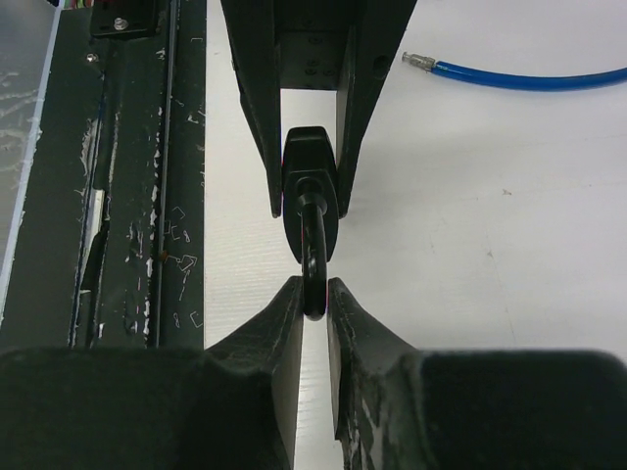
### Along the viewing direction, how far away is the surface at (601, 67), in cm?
37.9

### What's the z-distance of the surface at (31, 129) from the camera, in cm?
37.4

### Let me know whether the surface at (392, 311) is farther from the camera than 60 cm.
no

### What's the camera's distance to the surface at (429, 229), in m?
0.325

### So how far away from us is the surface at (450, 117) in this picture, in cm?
36.4

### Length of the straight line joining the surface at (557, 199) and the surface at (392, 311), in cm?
17.8

